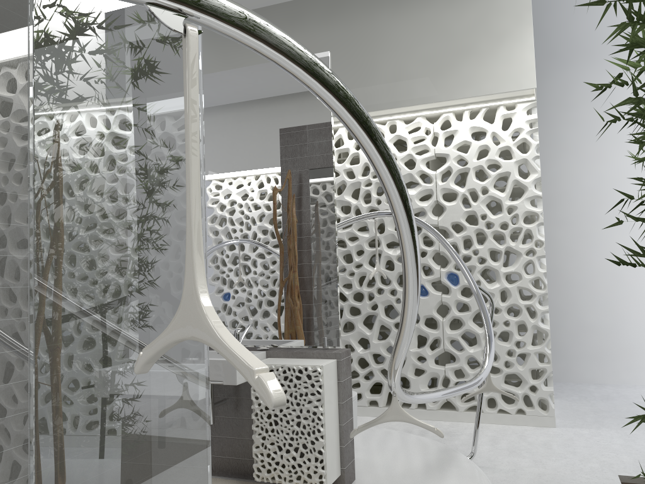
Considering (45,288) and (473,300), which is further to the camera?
(473,300)

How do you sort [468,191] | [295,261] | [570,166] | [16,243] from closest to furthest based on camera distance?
[16,243], [295,261], [468,191], [570,166]

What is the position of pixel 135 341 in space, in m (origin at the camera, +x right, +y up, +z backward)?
(-0.59, -0.31, -1.75)

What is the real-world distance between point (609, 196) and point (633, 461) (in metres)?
3.92

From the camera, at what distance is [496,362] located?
5462 millimetres

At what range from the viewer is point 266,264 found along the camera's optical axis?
387cm

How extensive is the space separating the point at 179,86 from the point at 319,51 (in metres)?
4.06

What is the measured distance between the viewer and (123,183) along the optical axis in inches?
68.5

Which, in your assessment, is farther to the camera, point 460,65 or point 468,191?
point 468,191

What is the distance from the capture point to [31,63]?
145 centimetres

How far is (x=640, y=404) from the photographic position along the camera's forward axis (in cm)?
596

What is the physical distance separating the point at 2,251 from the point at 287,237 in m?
2.44

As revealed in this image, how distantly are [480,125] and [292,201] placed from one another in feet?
8.73

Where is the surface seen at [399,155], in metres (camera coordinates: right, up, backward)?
(0.81, 0.91, -5.88)

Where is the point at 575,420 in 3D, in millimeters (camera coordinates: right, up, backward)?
(2461, -1738, -5436)

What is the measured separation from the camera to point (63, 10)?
155 cm

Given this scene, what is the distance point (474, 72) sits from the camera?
524 centimetres

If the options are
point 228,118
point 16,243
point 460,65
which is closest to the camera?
point 16,243

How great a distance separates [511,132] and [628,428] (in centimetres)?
296

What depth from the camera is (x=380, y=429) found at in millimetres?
4817

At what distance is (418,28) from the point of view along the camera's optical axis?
17.9 ft

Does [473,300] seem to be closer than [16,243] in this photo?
No

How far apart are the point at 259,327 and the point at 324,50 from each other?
128 inches
